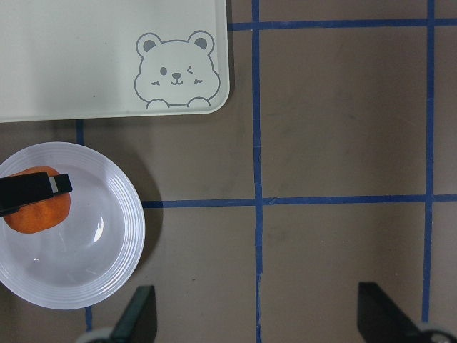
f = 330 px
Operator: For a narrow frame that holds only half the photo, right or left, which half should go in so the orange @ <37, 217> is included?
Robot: left
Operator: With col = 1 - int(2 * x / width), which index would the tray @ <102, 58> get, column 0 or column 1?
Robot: column 1
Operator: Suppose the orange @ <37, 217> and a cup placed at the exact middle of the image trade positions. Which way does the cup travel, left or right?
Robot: left
